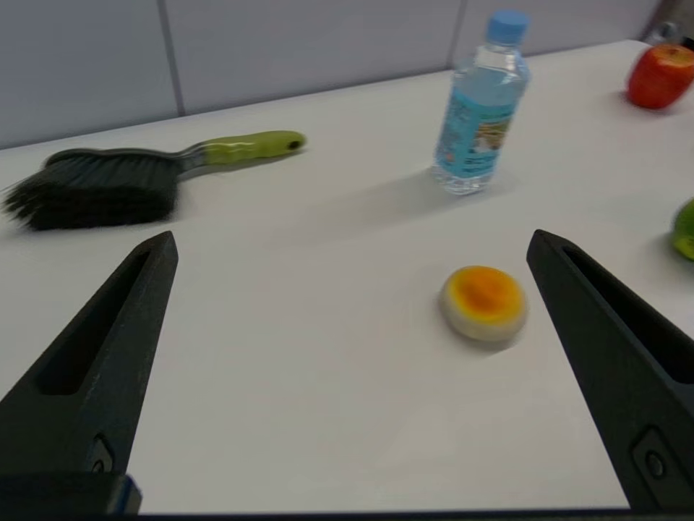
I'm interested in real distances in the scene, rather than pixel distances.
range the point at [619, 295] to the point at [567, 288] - 1.2 centimeters
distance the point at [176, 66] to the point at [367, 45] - 25.8 centimeters
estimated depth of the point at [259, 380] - 34.5 centimeters
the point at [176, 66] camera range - 54.4 centimeters
